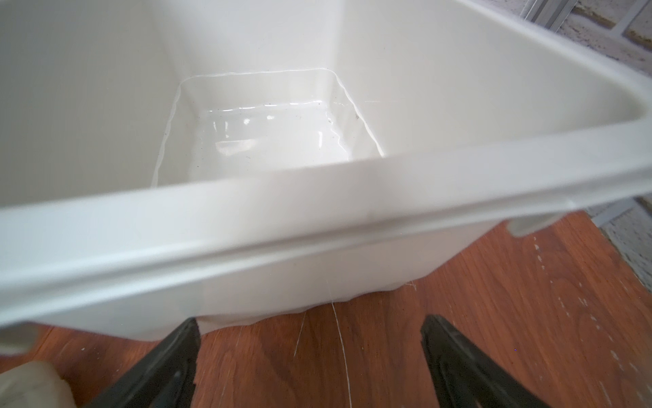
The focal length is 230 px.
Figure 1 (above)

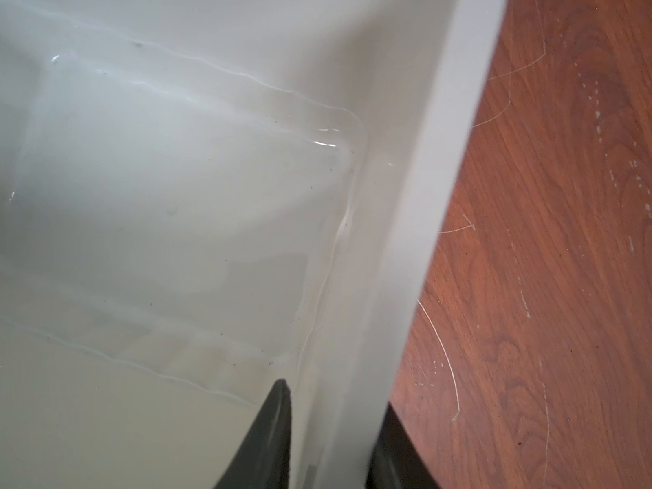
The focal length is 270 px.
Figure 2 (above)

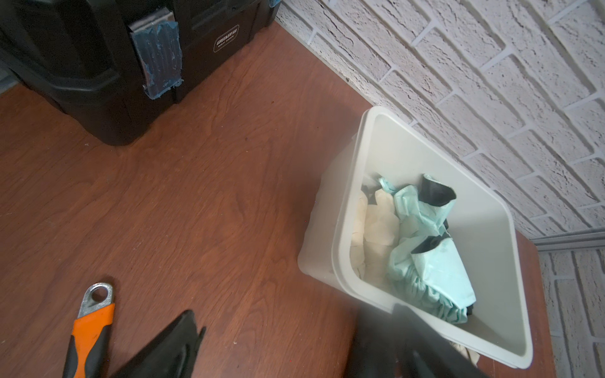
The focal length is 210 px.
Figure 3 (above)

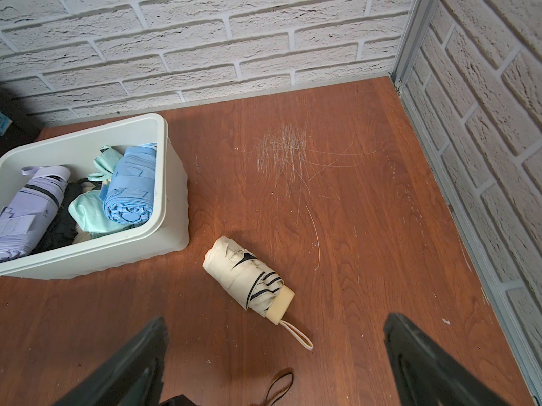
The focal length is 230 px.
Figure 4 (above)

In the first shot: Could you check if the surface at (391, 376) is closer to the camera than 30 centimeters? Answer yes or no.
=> Yes
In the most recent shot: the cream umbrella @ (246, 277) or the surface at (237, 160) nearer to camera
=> cream umbrella @ (246, 277)
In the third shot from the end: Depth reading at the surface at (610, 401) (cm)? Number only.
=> 20.7
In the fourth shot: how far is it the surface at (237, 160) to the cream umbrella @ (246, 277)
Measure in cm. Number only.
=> 25.7
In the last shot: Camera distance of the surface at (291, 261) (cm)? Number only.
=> 40.4
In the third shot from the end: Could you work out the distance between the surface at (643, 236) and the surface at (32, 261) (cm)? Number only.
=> 44.7
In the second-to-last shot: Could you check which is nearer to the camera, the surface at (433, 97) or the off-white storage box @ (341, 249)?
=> off-white storage box @ (341, 249)
